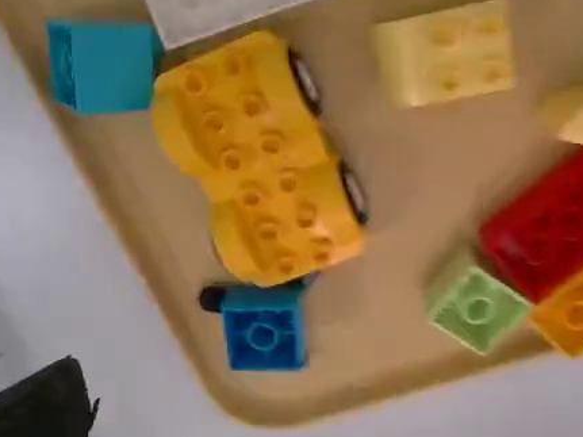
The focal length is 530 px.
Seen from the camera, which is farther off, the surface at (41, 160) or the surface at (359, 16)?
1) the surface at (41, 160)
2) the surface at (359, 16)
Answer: 1)
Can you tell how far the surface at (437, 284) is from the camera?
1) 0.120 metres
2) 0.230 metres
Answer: 2)
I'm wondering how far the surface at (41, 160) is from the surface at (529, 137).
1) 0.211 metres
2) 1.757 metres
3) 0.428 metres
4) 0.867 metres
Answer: 1)
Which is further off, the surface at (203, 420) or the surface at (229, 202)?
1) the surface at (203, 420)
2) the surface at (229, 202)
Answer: 1)
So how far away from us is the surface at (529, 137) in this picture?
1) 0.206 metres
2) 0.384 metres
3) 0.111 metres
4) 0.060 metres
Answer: 1)
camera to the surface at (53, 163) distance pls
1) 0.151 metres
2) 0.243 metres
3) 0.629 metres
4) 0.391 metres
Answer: 2)
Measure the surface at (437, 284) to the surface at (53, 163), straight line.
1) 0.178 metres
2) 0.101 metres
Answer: 1)
